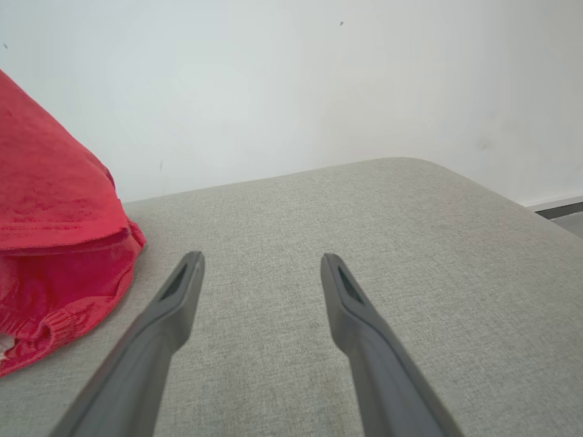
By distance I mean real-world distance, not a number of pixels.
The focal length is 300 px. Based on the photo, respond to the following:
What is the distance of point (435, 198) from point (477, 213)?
0.154 ft

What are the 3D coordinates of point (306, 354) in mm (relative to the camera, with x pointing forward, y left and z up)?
(189, -9, -85)

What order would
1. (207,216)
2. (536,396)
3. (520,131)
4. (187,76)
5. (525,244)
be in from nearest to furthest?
1. (536,396)
2. (525,244)
3. (207,216)
4. (187,76)
5. (520,131)

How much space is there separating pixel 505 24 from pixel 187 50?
60.6 centimetres

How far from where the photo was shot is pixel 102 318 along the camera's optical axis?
0.682 ft

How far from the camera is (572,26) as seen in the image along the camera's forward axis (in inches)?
24.84

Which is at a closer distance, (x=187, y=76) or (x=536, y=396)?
(x=536, y=396)

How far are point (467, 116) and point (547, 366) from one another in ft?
2.064

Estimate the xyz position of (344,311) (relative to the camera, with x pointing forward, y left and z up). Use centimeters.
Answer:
(8.6, -1.5, -2.6)

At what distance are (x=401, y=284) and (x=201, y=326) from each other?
0.492 feet

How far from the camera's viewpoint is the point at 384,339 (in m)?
0.076

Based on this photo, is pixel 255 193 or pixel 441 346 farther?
pixel 255 193

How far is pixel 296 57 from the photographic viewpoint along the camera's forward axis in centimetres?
53.4

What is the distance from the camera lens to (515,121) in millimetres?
716

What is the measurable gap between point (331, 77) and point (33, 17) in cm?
49.6

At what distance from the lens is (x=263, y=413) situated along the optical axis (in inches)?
6.37

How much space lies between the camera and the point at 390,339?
0.076 m

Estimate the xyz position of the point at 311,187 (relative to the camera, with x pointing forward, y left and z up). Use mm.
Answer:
(396, -25, 41)

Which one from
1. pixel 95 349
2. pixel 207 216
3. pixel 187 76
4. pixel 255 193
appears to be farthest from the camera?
pixel 187 76

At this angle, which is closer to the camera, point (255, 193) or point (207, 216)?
point (207, 216)

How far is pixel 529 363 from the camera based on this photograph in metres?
0.182

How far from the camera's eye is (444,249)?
0.269m

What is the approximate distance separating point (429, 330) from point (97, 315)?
0.750 ft
